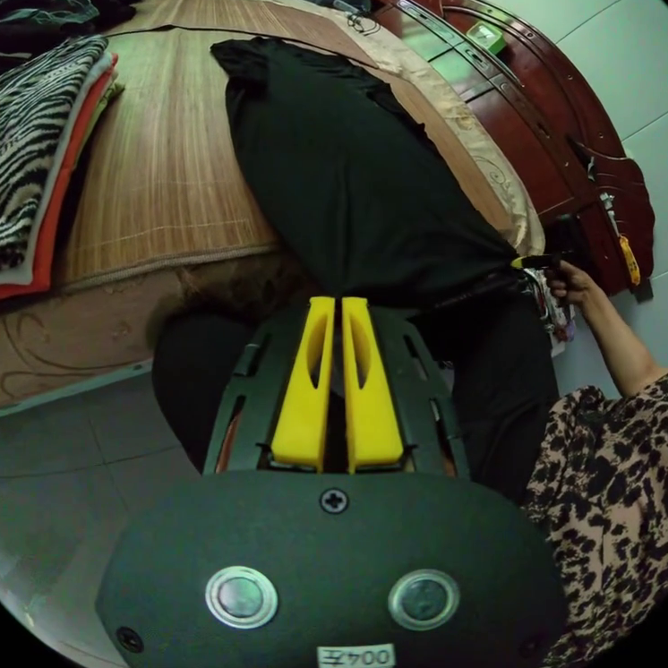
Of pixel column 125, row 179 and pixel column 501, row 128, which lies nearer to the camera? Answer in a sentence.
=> Of pixel column 501, row 128 and pixel column 125, row 179, the one nearer the lens is pixel column 125, row 179.
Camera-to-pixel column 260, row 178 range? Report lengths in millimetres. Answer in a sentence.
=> From the viewpoint of this photo, pixel column 260, row 178 is 295 millimeters away.
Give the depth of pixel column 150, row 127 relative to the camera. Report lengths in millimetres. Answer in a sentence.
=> In this image, the depth of pixel column 150, row 127 is roughly 245 millimeters.
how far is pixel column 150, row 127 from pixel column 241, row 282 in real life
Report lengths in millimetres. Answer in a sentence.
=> distance from pixel column 241, row 282 to pixel column 150, row 127 is roughly 310 millimeters
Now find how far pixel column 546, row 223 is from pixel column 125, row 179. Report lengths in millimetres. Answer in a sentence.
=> Pixel column 125, row 179 and pixel column 546, row 223 are 1298 millimeters apart.
